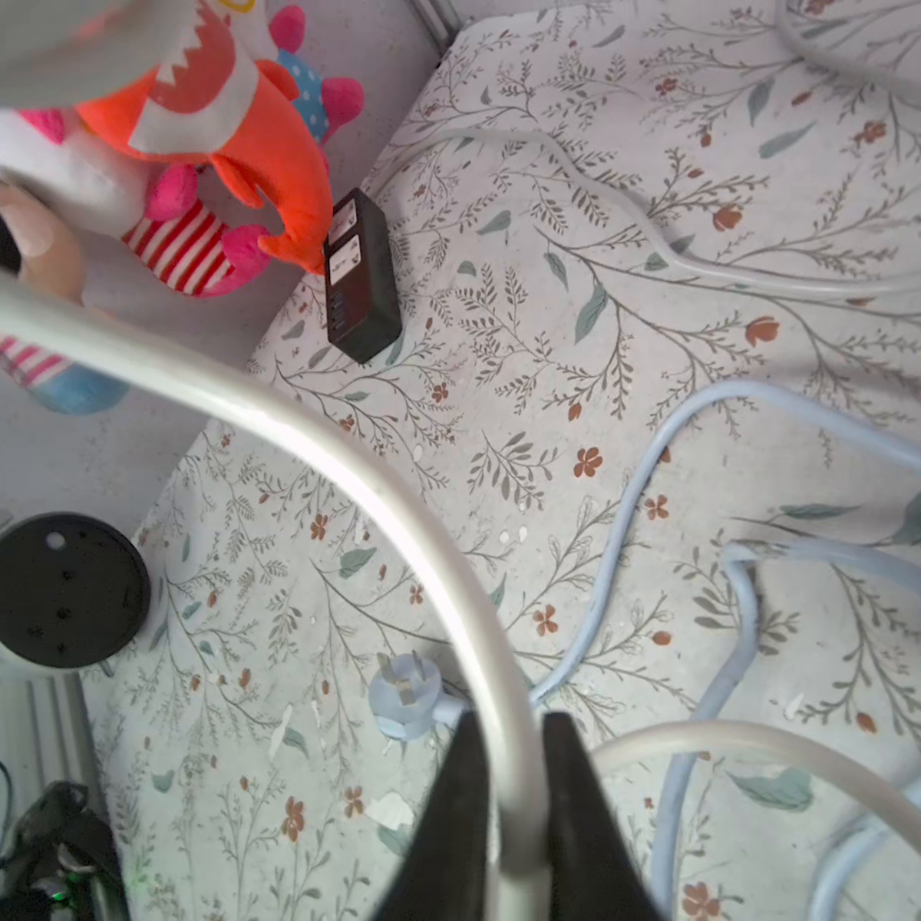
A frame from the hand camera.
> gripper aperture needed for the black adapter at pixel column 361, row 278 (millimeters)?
I'd estimate 59 millimeters.
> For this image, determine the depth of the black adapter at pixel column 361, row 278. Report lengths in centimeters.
It's 40.6 centimeters away.
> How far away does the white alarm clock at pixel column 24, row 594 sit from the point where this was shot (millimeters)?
Maybe 372 millimeters.
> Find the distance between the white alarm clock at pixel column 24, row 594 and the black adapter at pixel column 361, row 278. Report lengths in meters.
Somewhere around 0.326 meters.
